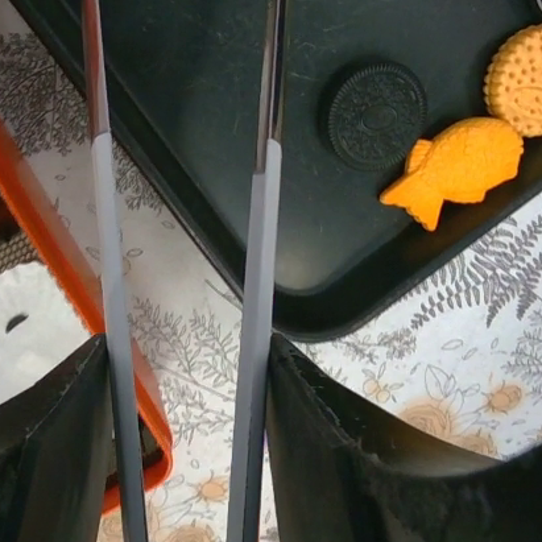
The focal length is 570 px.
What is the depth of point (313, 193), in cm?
26.0
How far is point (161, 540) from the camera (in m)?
0.31
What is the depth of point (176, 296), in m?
0.27
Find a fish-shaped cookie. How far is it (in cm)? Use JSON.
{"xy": [454, 166], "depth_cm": 25.1}
